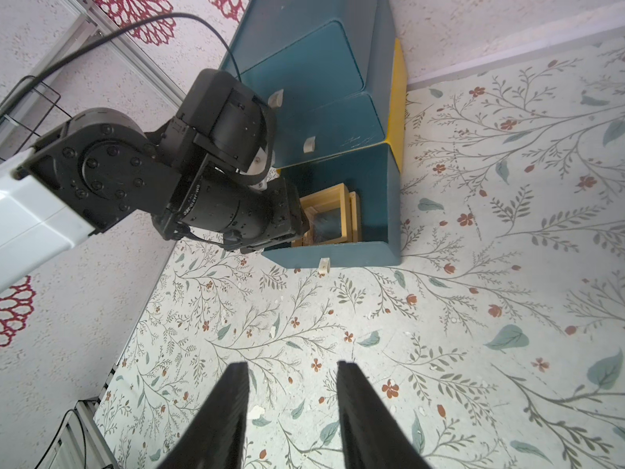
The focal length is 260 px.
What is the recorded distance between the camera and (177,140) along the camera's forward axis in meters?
0.201

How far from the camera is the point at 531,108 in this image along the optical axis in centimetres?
34.7

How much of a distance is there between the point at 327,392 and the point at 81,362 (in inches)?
24.50

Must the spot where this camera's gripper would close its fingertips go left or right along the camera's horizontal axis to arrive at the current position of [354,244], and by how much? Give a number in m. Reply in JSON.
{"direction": "right", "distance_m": 0.055}

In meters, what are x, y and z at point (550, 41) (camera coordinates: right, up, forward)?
(0.320, 0.245, 0.378)

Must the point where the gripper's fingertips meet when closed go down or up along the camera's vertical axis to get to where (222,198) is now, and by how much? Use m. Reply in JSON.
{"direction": "up", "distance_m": 0.081}

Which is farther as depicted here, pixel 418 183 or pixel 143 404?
pixel 143 404

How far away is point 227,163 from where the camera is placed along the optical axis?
22.9 centimetres

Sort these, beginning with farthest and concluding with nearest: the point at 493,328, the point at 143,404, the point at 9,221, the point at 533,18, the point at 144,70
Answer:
the point at 144,70 → the point at 143,404 → the point at 533,18 → the point at 493,328 → the point at 9,221

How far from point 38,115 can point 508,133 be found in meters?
0.803

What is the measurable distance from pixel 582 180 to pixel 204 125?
37.6 centimetres

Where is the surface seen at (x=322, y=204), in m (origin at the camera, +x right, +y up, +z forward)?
(0.014, 0.044, 0.415)

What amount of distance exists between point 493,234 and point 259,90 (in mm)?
302

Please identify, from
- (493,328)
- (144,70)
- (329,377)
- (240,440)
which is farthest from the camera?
(144,70)

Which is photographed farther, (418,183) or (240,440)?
(418,183)

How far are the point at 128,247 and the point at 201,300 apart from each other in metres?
0.302

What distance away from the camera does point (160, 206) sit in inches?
7.64

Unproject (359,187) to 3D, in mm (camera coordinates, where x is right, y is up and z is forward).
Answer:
(72, 71, 421)

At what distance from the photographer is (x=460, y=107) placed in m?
0.399

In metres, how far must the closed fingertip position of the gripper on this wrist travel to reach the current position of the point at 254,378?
0.326

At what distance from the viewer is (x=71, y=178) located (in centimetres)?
15.5

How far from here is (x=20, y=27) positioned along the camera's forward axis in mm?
454

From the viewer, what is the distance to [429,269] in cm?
32.6

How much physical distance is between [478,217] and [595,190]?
0.098 metres

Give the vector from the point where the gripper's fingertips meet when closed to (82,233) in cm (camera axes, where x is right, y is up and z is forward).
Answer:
(-15.2, 5.0, 7.2)

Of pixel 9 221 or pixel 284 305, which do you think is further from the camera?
pixel 284 305

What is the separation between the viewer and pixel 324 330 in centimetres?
35.8
